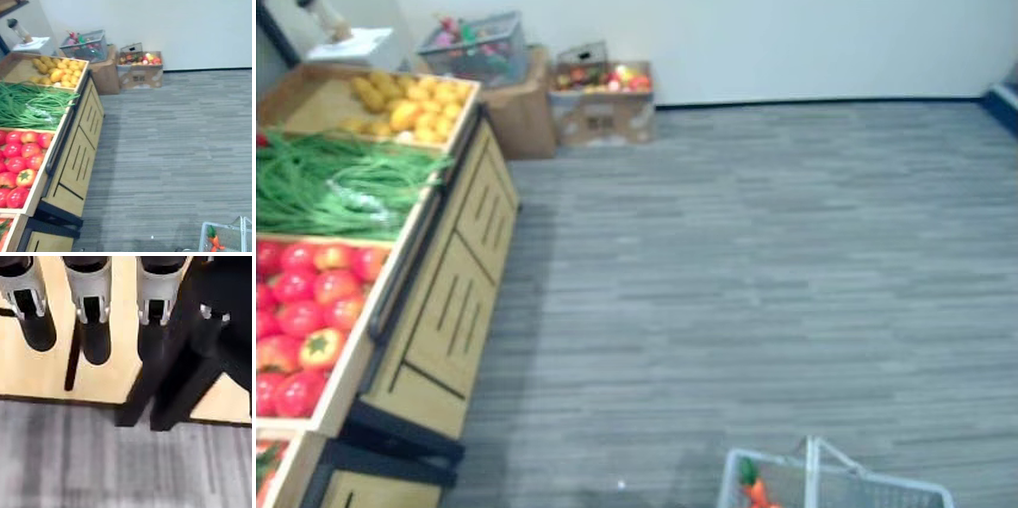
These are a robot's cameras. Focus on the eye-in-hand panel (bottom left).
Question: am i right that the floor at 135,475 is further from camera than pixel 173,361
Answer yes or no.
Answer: Yes

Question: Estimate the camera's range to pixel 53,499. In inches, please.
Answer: 24.9

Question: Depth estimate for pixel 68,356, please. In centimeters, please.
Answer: 56.7

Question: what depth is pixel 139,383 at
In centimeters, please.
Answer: 63.1

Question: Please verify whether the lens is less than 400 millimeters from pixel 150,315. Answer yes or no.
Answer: Yes

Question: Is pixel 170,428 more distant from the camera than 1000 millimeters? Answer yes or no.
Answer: No

